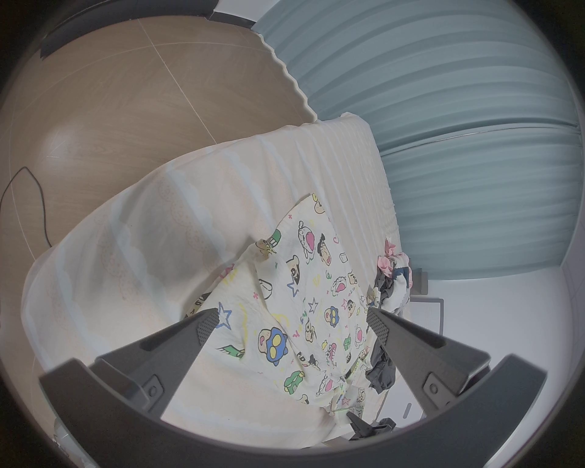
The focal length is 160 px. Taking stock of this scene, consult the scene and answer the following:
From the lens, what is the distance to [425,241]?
1385 millimetres

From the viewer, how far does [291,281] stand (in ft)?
0.595

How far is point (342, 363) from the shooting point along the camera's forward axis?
31.2 centimetres

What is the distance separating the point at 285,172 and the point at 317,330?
0.278 metres

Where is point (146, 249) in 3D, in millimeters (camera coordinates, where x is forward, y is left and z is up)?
(109, 129, -14)

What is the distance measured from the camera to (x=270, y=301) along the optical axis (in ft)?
0.519

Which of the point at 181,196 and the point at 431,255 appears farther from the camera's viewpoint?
the point at 431,255

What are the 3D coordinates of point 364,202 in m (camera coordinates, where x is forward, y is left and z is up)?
(0.527, -0.258, 0.113)

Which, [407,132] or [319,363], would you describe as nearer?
[319,363]

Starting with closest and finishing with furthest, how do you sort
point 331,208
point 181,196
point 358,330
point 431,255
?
1. point 181,196
2. point 331,208
3. point 358,330
4. point 431,255

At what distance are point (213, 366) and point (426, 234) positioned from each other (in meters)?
1.905

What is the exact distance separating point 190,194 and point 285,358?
223 millimetres

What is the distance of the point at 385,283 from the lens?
0.567 m

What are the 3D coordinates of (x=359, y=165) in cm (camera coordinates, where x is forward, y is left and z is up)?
(55.8, -26.4, 26.7)

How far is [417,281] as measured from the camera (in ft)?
5.510

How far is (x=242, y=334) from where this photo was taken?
132mm

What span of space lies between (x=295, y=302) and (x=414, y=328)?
0.143 m

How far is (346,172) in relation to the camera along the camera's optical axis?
0.445 meters

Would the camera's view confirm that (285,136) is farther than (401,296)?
No

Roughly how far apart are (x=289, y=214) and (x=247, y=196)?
7.3 cm

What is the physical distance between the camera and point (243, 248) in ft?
0.589

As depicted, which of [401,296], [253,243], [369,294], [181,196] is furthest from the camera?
[401,296]

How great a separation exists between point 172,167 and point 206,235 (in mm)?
96
